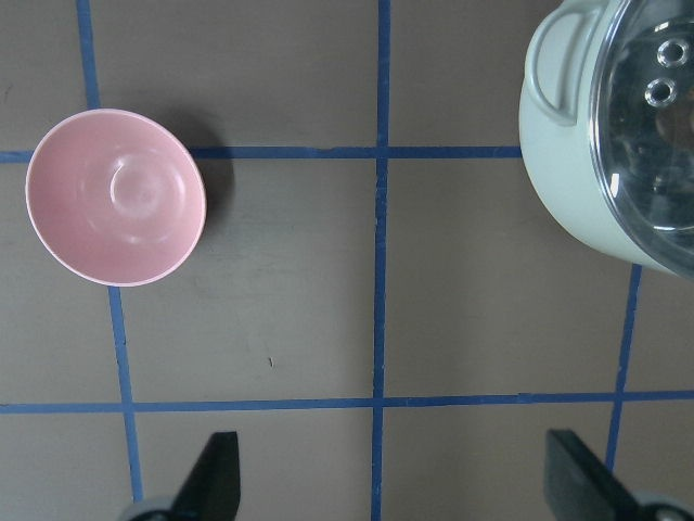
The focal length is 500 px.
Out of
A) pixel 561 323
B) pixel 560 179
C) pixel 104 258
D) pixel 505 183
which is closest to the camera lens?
pixel 560 179

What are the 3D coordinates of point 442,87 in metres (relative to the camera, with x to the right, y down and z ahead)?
(0.077, -0.145, 0.422)

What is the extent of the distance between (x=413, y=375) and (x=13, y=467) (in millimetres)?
404

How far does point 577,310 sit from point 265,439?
1.065 feet

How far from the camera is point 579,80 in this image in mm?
309

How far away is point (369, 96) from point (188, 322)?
10.22 inches

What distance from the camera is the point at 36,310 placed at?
1.492 ft

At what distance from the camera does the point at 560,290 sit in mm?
467

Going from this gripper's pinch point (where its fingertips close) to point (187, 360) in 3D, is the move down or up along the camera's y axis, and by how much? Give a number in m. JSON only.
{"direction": "down", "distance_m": 0.037}

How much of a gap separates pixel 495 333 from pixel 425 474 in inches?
6.43

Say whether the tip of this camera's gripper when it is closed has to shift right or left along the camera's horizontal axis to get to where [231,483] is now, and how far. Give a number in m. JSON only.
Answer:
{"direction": "left", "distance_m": 0.045}

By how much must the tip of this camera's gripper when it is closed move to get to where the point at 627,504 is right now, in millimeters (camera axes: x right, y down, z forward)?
(49, -5, -51)

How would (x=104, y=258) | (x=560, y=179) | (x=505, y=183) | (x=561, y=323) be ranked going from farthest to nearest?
(x=561, y=323)
(x=505, y=183)
(x=104, y=258)
(x=560, y=179)

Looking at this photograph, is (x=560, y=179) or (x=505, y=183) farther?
(x=505, y=183)

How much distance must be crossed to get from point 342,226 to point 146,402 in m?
0.253

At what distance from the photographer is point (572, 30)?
31.6 cm

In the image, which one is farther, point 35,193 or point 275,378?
point 275,378

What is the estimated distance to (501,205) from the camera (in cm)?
44.7

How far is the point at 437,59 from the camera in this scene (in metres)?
0.416

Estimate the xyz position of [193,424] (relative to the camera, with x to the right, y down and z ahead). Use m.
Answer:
(-0.154, 0.161, 0.487)

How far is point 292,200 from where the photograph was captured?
0.439 meters

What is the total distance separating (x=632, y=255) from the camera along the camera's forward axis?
350 mm

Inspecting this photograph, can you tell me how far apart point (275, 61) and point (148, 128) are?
0.117 metres

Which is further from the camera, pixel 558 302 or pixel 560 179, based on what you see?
pixel 558 302

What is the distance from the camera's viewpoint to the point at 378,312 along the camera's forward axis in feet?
1.529

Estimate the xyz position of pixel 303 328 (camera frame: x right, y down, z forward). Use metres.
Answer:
(-0.045, 0.064, 0.467)

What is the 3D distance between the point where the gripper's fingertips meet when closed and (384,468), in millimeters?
377
